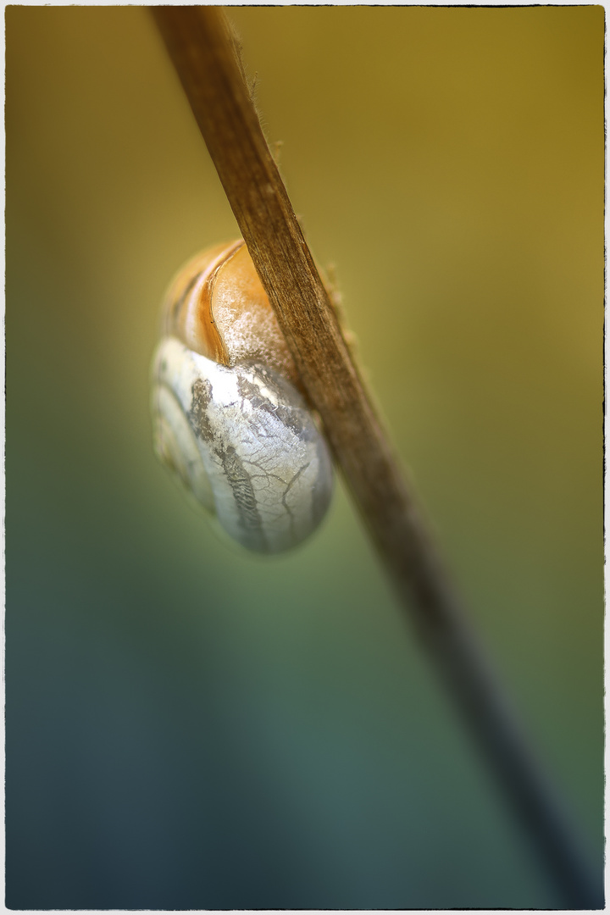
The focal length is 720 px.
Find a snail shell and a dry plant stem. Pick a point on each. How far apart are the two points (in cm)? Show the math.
Snail shell: pixel (237, 407), depth ≈ 3.2 cm
Dry plant stem: pixel (358, 429), depth ≈ 3.4 cm
Gap in the image plane ≈ 0.6 cm
Depth gap = 3.4 - 3.2 = 0.2 cm
Distance = √(gap in the image plane² + depth gap²) = √(0.6² + 0.2²) = 0.6 cm
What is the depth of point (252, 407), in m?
0.032
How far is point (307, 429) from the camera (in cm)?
3.3
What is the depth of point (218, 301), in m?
0.032
